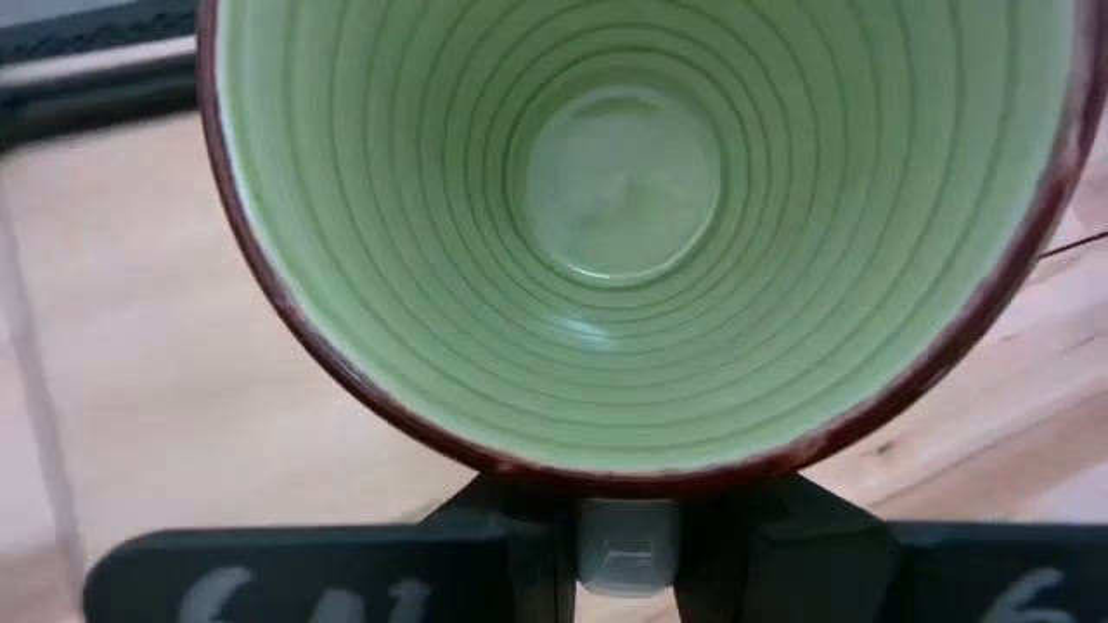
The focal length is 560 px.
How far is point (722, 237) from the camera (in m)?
0.11
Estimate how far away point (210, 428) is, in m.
0.25
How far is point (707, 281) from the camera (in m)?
0.10
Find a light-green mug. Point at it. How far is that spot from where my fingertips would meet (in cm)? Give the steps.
Where the fingertips would meet: at (611, 414), depth ≈ 11.0 cm
Light-green mug: at (632, 225), depth ≈ 11.7 cm
Ahead = object depth - fingertip depth = 11.7 - 11.0 = 0.7 cm
Right of the fingertips ≈ 0.5 cm
Down from the fingertips ≈ -3.8 cm
Total distance = √(ahead² + right² + down²) = √(0.7² + 0.5² + (-3.8)²) = 3.9 cm
